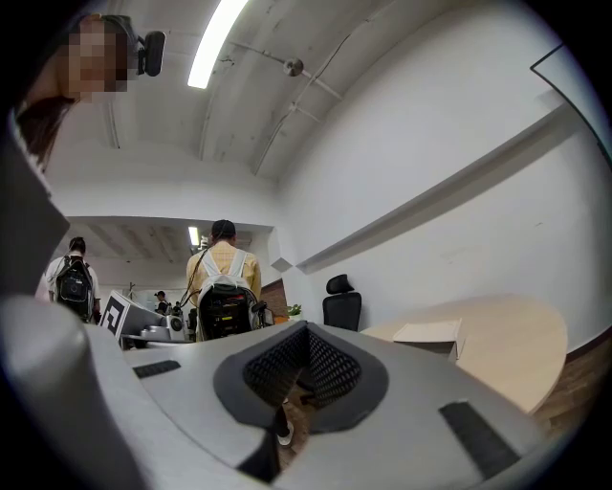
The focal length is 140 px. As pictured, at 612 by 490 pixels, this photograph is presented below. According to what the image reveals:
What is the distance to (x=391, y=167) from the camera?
3.085 ft

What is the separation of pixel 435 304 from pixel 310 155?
6.987ft

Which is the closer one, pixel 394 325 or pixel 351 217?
pixel 394 325

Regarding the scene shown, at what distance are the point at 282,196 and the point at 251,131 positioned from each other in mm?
1166

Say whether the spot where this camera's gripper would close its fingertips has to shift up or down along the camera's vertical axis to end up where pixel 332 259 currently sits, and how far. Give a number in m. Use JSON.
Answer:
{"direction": "down", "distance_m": 0.096}

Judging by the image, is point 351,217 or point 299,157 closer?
point 351,217

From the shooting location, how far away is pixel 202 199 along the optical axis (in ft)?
5.564

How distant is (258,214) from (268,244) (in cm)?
51.9

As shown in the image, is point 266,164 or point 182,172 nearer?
point 182,172

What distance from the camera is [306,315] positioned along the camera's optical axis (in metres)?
1.814

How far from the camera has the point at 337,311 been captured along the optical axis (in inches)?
54.13

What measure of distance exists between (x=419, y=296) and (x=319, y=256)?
1158mm

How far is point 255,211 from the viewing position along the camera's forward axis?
209.6cm

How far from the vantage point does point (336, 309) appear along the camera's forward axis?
1398mm

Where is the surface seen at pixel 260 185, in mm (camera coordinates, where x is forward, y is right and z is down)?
(2349, -802, -1083)

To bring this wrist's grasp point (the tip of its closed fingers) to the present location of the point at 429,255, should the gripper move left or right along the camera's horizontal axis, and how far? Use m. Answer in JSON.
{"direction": "right", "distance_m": 0.887}

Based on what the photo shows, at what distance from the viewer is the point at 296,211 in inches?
79.02

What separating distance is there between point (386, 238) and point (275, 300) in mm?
2711

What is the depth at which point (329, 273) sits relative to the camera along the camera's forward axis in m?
1.680

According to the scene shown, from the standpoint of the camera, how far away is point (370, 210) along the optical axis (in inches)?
43.47

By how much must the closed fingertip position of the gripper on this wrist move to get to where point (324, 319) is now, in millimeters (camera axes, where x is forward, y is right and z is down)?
(1382, 208, 743)

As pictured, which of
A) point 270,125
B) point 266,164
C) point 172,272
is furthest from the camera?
point 172,272

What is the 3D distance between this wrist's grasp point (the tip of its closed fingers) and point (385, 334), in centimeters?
86.6

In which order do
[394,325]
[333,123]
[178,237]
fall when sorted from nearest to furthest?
[394,325] < [333,123] < [178,237]

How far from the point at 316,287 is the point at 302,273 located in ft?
1.000

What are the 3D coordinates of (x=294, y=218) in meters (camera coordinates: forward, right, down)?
(2.067, -0.180, -0.412)

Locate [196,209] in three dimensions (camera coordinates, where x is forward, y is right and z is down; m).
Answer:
(1.607, -1.452, -0.502)
